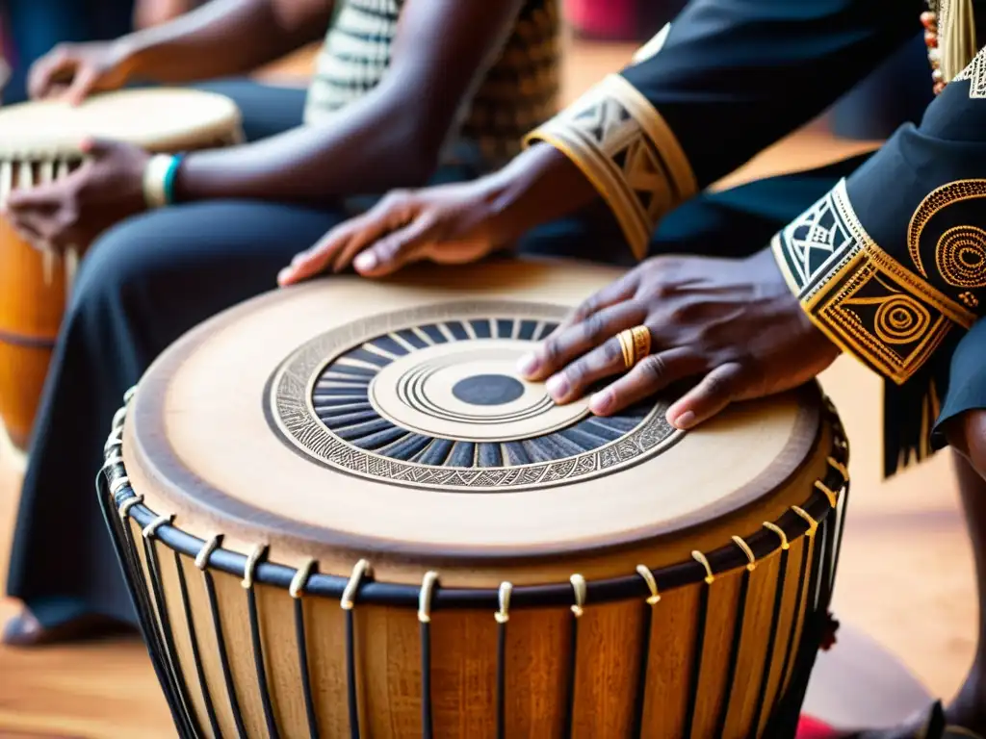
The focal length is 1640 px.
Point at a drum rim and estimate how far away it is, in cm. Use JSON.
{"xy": [476, 598], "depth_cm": 80.3}
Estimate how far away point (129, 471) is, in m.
0.900
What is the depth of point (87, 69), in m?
1.491
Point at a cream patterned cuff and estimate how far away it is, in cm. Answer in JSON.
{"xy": [623, 156], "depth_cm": 112.4}
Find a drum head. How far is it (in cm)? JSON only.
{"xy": [440, 429], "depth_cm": 92.9}
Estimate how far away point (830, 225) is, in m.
0.973
